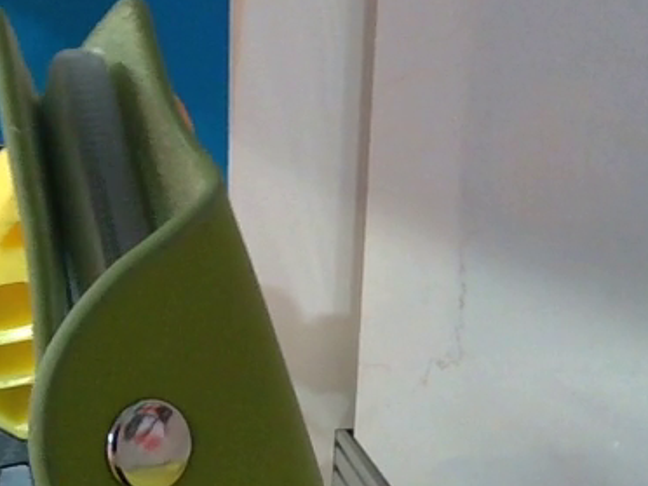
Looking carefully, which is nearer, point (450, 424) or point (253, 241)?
point (450, 424)

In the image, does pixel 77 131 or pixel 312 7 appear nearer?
pixel 77 131

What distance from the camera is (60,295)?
0.268 ft

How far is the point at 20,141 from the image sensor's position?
82 mm

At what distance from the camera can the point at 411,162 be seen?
572mm

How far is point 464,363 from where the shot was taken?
1.596 feet

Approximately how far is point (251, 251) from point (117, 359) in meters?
0.631

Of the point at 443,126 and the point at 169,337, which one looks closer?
the point at 169,337

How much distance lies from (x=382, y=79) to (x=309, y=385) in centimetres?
32.8

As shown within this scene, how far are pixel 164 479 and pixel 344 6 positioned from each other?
0.666 metres

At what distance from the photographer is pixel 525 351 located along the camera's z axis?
414mm

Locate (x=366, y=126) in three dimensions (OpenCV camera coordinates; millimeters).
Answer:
(40, -113, 681)

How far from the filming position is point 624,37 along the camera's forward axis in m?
0.340

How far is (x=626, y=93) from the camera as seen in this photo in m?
0.338

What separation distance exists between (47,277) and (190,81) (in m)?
0.601

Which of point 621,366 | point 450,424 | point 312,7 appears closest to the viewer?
point 621,366

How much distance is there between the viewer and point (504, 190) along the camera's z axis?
17.28 inches

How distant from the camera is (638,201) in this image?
0.330 metres

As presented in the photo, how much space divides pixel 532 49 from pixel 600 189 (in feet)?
0.330

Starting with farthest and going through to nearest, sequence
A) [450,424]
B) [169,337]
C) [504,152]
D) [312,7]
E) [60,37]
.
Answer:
1. [312,7]
2. [60,37]
3. [450,424]
4. [504,152]
5. [169,337]

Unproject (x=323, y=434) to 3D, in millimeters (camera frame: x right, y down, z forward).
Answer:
(-2, 213, 758)

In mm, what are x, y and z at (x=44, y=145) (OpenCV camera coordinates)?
(-37, -13, 88)

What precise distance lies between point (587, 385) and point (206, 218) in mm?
328
